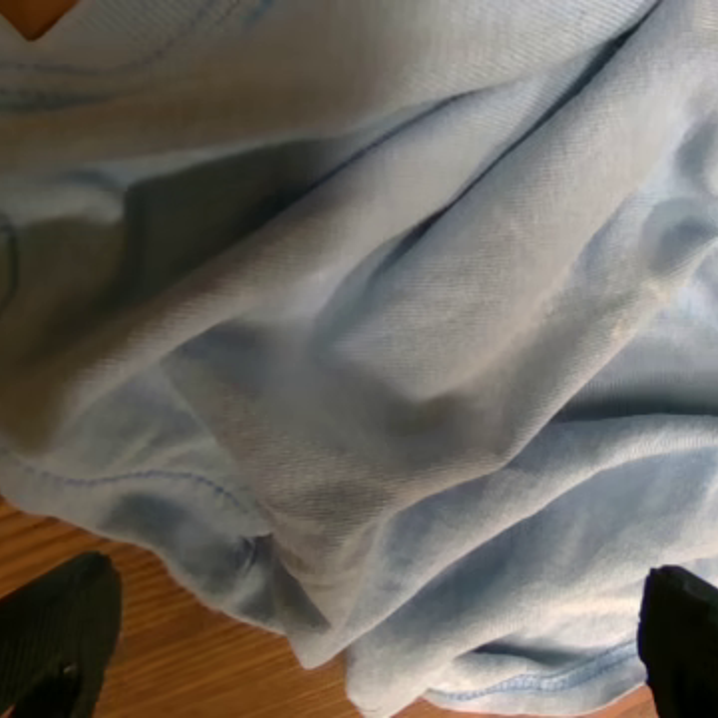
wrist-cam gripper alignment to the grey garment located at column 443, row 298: right 0.01 m, up 0.02 m
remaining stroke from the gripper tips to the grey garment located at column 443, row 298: 0.06 m
